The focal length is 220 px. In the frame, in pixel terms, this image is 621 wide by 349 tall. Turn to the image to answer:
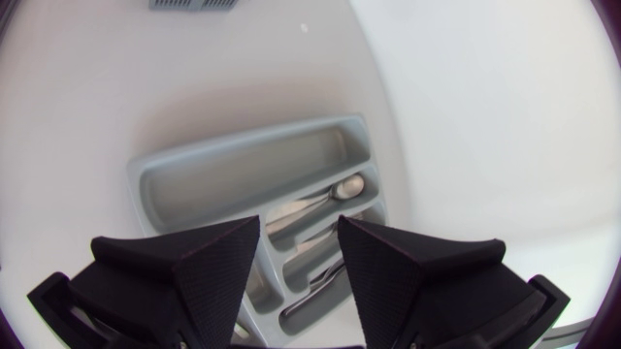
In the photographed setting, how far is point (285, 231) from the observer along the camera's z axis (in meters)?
0.30

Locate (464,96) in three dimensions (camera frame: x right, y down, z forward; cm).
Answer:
(40.8, -16.8, 42.5)

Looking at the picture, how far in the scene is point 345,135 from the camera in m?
0.39

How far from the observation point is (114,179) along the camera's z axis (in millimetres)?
173

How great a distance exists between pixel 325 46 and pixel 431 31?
30.8 centimetres

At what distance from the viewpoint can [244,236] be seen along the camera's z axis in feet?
0.33

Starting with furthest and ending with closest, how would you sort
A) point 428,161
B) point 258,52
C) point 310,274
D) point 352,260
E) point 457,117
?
point 428,161, point 457,117, point 258,52, point 310,274, point 352,260

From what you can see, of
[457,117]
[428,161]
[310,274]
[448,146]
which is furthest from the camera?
[428,161]

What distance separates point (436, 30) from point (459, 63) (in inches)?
4.29

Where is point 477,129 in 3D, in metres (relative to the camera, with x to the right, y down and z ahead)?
(0.440, -0.085, 0.417)

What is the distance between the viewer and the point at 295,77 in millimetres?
359

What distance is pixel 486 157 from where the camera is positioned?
0.41 m

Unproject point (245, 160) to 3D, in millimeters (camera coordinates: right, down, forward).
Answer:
(-73, -4, 279)

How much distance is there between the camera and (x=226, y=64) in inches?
11.00

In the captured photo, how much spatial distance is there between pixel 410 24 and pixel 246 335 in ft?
2.51

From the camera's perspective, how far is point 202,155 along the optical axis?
237 mm

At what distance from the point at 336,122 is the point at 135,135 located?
0.28 m

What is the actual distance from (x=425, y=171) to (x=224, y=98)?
543 mm

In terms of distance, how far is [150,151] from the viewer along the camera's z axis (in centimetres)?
20.5

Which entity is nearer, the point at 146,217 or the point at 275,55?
the point at 146,217

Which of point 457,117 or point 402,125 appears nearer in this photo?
point 457,117

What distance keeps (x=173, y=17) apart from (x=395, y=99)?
573 millimetres

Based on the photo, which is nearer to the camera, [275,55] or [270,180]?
[270,180]
